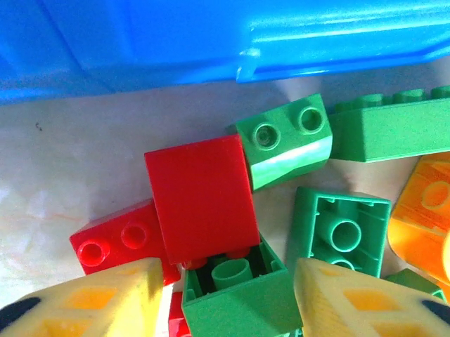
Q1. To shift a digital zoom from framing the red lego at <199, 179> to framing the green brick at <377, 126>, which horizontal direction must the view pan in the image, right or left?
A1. right

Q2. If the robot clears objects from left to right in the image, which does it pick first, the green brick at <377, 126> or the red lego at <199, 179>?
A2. the red lego

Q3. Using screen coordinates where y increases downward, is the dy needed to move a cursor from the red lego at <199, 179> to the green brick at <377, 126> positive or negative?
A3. negative

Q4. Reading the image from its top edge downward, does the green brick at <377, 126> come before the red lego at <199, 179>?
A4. yes

